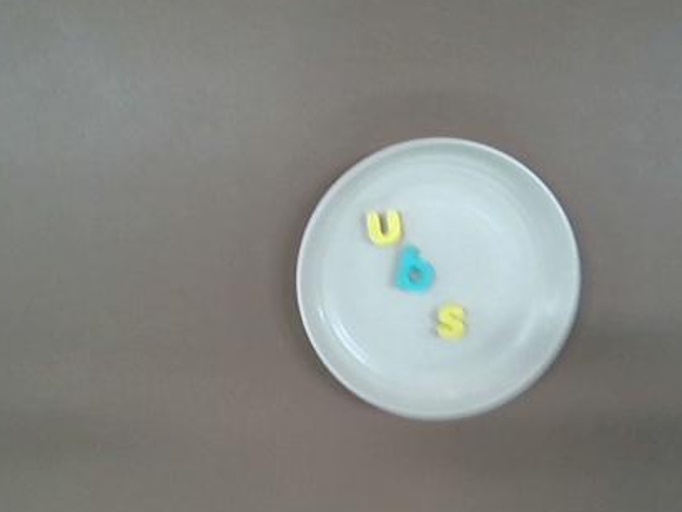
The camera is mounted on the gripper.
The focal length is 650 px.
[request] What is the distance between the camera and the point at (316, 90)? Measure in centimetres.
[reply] 46.6 cm
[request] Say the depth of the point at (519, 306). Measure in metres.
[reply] 0.466 m
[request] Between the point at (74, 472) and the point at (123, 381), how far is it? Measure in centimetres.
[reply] 8.9 cm
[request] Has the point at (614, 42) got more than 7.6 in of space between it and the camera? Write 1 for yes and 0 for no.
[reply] 1
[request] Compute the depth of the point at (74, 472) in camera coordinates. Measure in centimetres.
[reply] 50.2 cm
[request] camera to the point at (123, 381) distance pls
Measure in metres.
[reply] 0.492 m
